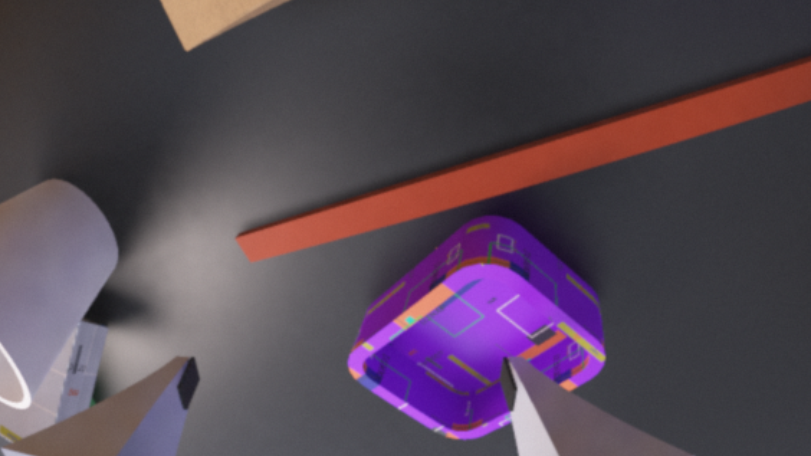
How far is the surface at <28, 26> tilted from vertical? ~90°
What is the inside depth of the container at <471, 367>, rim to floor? ~0.8 in
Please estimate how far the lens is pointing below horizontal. ~54°
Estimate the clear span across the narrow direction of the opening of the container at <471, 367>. ~2.0 in
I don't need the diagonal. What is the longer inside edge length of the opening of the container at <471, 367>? ~2.6 in
